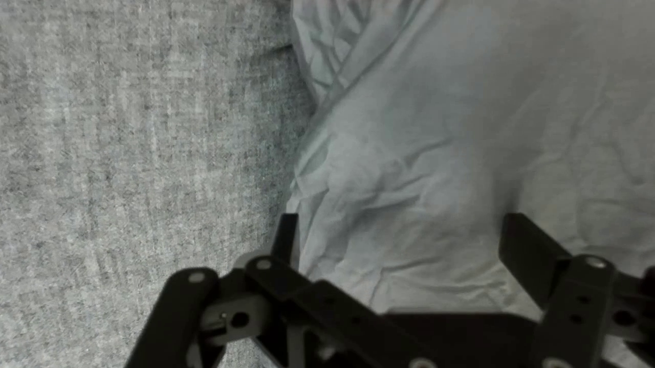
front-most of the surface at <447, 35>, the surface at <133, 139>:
The surface at <447, 35>
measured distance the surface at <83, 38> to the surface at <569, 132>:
20.0 cm
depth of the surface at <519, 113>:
14.5 cm
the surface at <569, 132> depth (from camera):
14.7 cm
